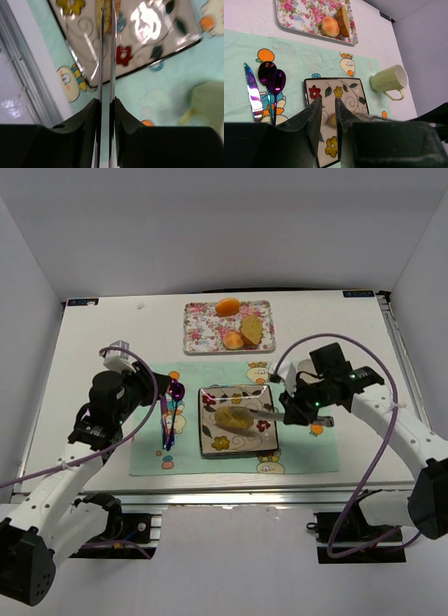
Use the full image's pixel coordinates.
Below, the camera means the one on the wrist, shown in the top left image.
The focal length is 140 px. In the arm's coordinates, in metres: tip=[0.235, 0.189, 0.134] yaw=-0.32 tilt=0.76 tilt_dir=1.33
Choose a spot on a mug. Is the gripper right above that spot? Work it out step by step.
Mug: at (206, 101)
Where the gripper would land: (113, 86)
Gap right in the image ≈ 0.133 m
Gap up in the image ≈ -0.008 m
Image right, in the arm's axes = (cos(yaw), sin(yaw)) = (cos(-0.32), sin(-0.32)) = (0.949, -0.315)
Image up, in the arm's axes = (-sin(yaw), cos(yaw)) = (0.315, 0.949)
Move = gap right × image right + gap up × image up = 0.133 × (0.949, -0.315) + (-0.008) × (0.315, 0.949) = (0.124, -0.049) m
New position = tip + move = (0.235, 0.189) + (0.124, -0.049) = (0.359, 0.140) m
Length of the move = √(0.124² + (-0.049)²) = 0.133 m
Lined up (within 0.02 m)? 0.133 ≥ 0.02, so no
